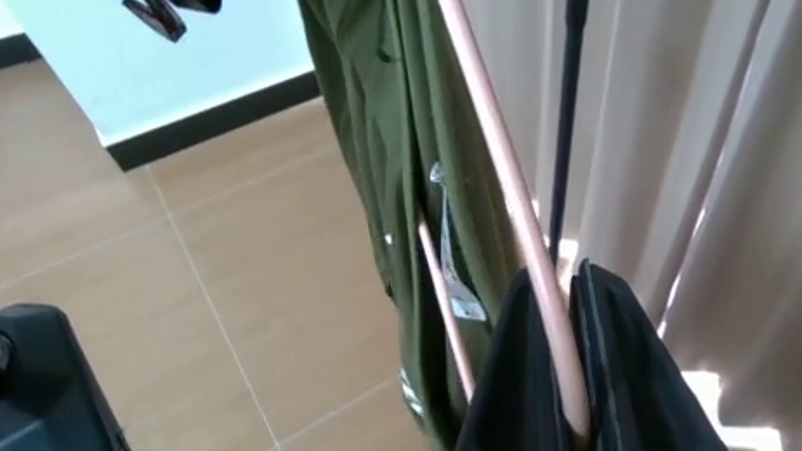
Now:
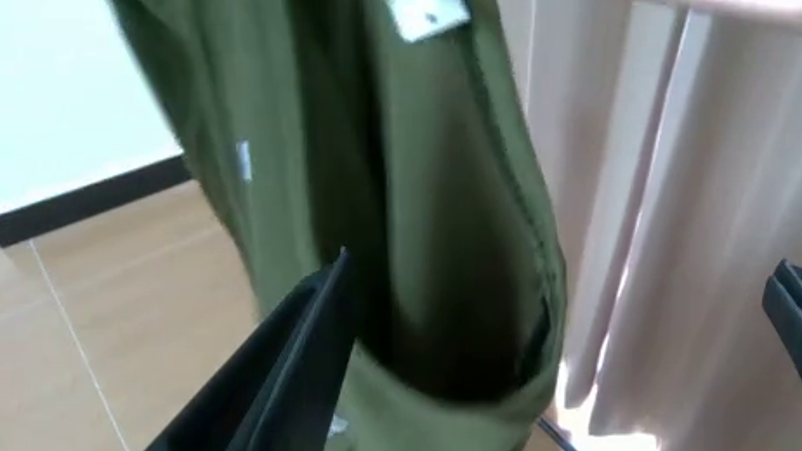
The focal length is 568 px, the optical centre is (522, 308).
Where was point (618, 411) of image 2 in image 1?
[685, 348]
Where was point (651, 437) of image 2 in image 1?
[715, 377]
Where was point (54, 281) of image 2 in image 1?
[168, 203]
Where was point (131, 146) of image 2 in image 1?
[230, 77]
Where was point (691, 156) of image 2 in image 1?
[779, 97]
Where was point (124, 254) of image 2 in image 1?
[226, 180]
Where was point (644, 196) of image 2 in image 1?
[727, 137]
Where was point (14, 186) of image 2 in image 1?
[132, 114]
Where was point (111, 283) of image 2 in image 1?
[216, 207]
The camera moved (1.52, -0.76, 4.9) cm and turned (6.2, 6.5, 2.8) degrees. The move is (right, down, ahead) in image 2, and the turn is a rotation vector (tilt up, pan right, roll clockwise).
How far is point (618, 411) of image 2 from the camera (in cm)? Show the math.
Match in image 1: (685, 348)
Lens distortion: small
Without the rotation = (685, 348) rotated by (-6.2, -6.5, -2.8) degrees = (622, 402)
Shift in y = 402 - 411 = -9 px, too small to triangulate
Depth by eye ≈ 114.2 cm
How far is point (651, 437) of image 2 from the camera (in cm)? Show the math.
Match in image 1: (715, 377)
Lens distortion: small
Without the rotation = (715, 377) rotated by (-6.2, -6.5, -2.8) degrees = (653, 429)
Shift in y = 429 - 437 = -8 px, too small to triangulate
Depth by eye ≈ 112.6 cm
